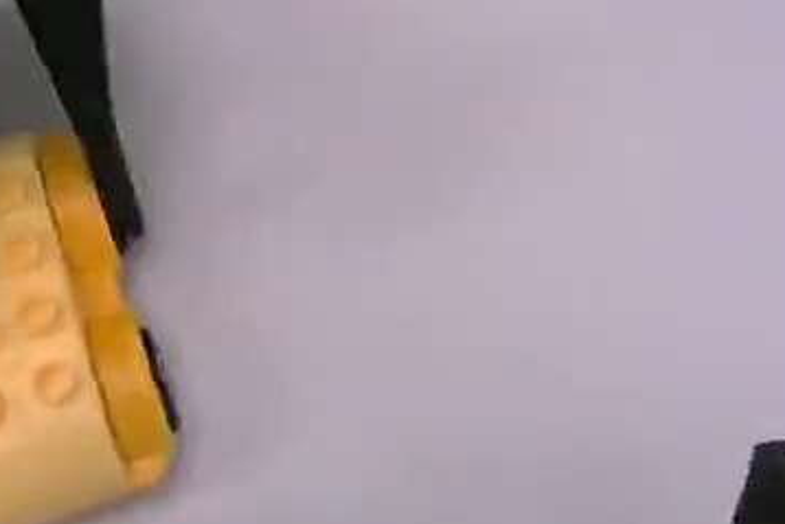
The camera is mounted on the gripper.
[request] Distance the end effector must still advance to draw level with the studded yellow block @ x=36, y=422 in centimetres?
[reply] 7.1
[request] How far to the left or right of where the gripper is pointing is the studded yellow block @ x=36, y=422 in centimetres? Count right as positive.
[reply] -6.3
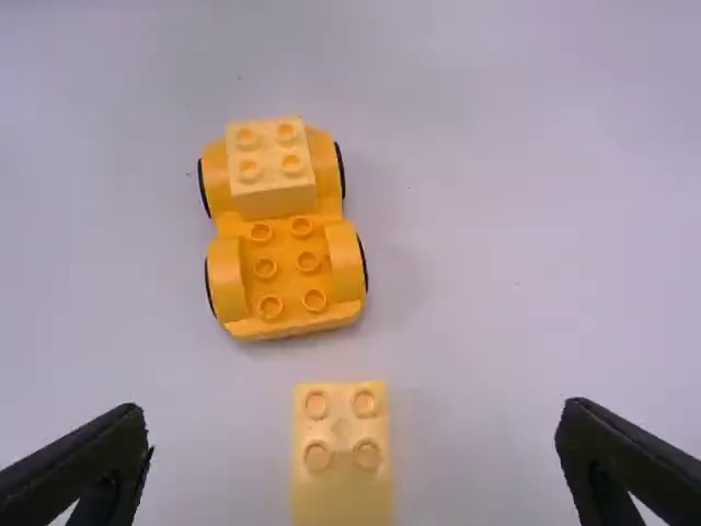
[request] Distance the end effector must still advance to draw level with the small yellow block @ x=342, y=476 in centimetres?
[reply] 2.2
[request] How far to the left or right of where the gripper is pointing is the small yellow block @ x=342, y=476 in centimetres? Count right as positive.
[reply] -0.4
